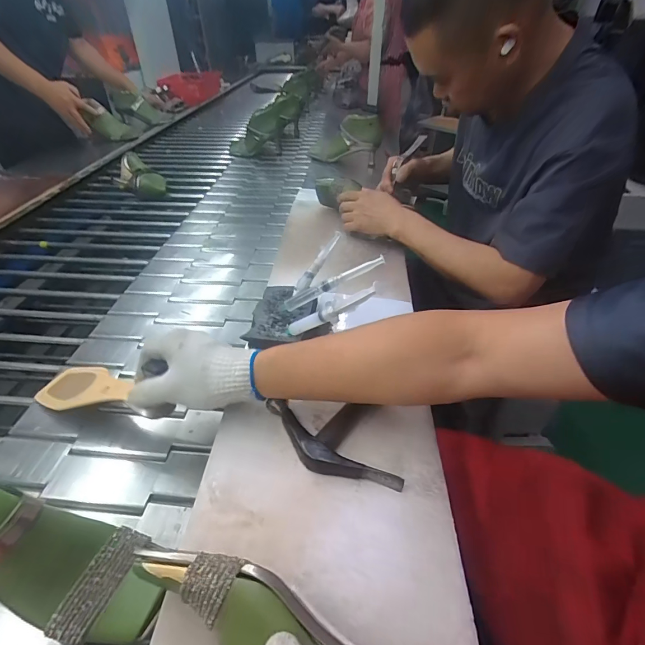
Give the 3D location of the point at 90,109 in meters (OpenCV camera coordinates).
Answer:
(-0.858, -0.787, 1.393)

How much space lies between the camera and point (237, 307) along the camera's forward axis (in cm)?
70.3

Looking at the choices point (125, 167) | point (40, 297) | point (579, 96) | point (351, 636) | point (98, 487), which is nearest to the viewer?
point (351, 636)

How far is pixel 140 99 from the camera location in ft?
5.249

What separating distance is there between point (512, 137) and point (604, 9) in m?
1.026

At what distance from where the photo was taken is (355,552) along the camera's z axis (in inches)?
13.45

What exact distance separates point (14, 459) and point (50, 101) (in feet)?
4.608

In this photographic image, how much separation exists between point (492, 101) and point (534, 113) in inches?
3.33

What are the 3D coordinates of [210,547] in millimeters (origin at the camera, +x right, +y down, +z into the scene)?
(-101, 204, 341)

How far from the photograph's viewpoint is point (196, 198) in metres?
1.118

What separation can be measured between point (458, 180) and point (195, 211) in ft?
2.274

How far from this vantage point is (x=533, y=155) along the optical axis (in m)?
0.601

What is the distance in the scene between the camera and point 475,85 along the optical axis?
598 mm

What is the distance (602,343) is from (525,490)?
31.5cm

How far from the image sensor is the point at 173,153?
155.3cm

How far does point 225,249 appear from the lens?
87.5cm

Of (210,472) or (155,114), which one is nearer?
(210,472)

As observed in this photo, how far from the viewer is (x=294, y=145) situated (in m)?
1.541

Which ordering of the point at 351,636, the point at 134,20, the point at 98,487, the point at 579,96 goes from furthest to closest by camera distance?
the point at 134,20 → the point at 579,96 → the point at 98,487 → the point at 351,636

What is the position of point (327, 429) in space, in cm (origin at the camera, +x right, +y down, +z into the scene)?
(0.6, 12.1, 42.6)

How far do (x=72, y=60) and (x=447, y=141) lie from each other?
2.133 metres
